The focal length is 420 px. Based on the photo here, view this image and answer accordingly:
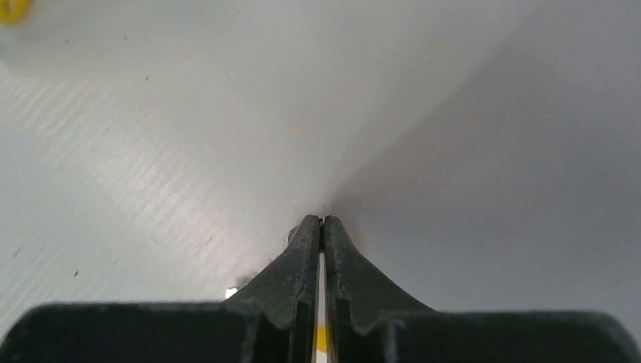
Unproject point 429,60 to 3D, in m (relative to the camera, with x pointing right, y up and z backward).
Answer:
(0.039, 0.044, -0.149)

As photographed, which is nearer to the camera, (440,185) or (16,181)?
(440,185)

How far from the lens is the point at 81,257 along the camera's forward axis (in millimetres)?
174

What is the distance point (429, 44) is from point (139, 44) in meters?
0.11

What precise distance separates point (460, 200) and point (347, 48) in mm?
70

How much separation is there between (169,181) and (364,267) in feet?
0.34

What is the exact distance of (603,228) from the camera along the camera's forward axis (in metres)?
0.15

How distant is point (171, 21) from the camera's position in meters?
0.16

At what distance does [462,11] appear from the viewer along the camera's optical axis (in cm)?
14.6

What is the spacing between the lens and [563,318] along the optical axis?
0.109 ft

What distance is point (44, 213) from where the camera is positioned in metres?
0.17

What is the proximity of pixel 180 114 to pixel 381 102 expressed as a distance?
0.256ft

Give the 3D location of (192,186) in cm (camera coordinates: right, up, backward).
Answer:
(-5.1, -0.2, -16.5)

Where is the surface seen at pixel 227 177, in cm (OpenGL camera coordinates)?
(-3.6, 0.2, -16.3)

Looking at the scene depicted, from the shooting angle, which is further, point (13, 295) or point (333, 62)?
point (13, 295)

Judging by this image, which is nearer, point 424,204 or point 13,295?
point 424,204

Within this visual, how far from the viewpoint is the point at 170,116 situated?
0.538 ft

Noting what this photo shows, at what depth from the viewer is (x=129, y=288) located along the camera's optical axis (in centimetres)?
17.3

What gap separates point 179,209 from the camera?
0.547ft

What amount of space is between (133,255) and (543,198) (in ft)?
0.53

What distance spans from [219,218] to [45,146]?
80mm
